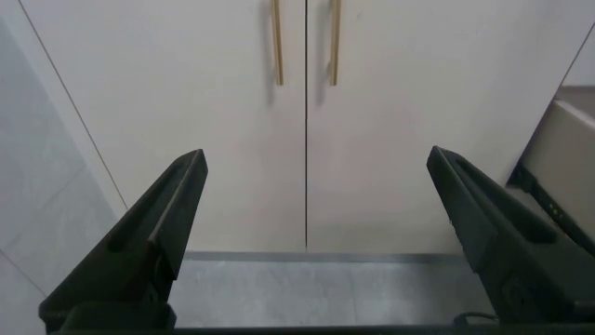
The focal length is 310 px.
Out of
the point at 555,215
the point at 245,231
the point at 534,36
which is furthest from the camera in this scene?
the point at 245,231

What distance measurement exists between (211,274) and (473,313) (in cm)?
66.2

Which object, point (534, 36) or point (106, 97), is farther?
point (106, 97)

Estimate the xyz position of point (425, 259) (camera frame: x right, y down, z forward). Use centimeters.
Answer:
(35.5, 24.1, 83.8)

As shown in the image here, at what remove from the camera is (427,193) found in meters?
0.625

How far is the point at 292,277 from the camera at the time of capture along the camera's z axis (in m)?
0.817

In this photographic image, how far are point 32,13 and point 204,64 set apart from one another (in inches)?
9.80

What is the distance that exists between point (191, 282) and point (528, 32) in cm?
87.6

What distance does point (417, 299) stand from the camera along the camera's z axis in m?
0.767

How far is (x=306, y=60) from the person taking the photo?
46.2cm

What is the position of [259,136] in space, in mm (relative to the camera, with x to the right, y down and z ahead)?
(-67, -64, 549)

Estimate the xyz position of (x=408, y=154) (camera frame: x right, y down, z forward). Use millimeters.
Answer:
(208, -34, 566)

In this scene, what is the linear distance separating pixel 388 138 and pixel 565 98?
299 mm

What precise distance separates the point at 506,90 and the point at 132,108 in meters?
0.623

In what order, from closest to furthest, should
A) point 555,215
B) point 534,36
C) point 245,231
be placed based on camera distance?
point 534,36 < point 555,215 < point 245,231

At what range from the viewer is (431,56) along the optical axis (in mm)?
454

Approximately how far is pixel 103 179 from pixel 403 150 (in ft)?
1.971

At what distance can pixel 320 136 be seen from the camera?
546mm

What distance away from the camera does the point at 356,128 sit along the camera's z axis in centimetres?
53.5

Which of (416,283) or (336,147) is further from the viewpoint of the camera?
(416,283)

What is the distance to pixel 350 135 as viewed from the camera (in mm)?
545

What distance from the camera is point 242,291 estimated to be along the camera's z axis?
2.598ft

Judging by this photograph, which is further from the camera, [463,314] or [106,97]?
[463,314]
